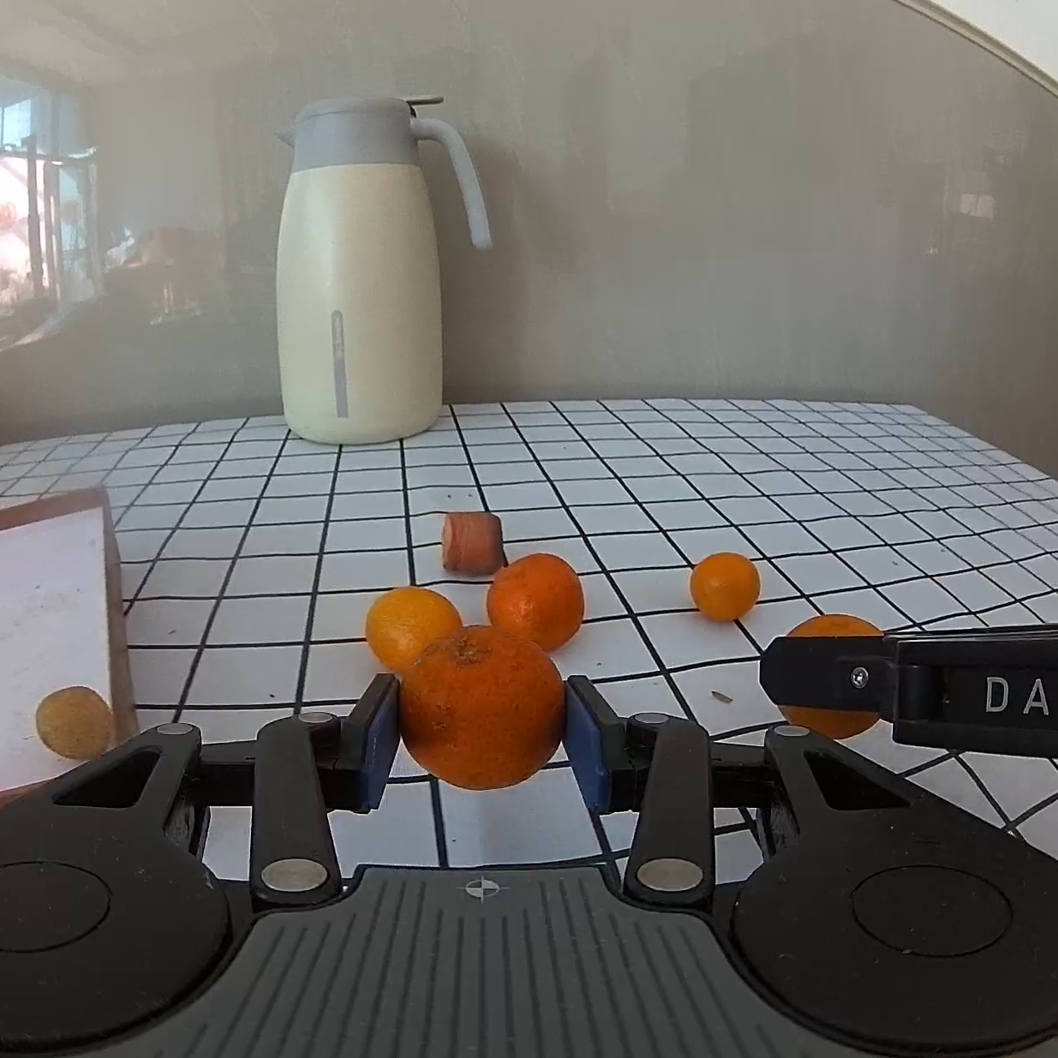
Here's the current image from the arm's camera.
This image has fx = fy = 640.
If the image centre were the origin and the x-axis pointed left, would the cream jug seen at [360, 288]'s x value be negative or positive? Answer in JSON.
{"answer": "positive"}

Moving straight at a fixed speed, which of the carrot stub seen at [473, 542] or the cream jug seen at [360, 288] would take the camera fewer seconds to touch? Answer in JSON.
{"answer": "the carrot stub"}

